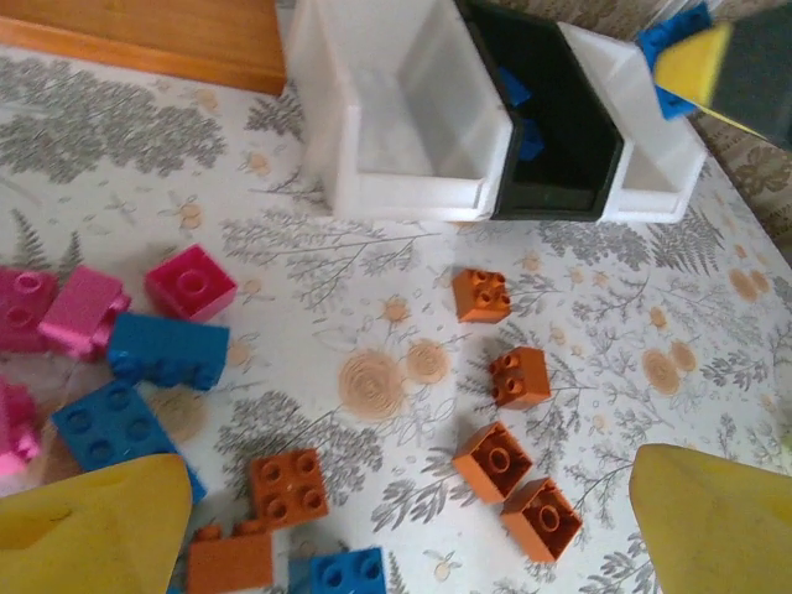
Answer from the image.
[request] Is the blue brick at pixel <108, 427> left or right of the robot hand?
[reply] left
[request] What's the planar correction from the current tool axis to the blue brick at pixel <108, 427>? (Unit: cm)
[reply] 12.3 cm left, then 6.3 cm down
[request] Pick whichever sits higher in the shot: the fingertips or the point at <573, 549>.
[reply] the fingertips
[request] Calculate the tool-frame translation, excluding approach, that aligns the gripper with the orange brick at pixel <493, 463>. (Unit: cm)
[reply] 4.9 cm right, then 12.7 cm down
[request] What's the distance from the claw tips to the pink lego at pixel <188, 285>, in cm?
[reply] 18.5 cm
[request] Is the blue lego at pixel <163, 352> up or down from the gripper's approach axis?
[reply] down
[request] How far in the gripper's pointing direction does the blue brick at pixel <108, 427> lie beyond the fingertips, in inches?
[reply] 3.3 in
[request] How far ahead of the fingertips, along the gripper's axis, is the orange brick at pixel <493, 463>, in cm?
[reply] 13.0 cm
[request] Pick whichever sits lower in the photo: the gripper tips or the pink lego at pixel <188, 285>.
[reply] the gripper tips
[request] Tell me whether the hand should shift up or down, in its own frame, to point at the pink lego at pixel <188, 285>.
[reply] down
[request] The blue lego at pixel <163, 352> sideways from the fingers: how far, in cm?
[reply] 10.6 cm left
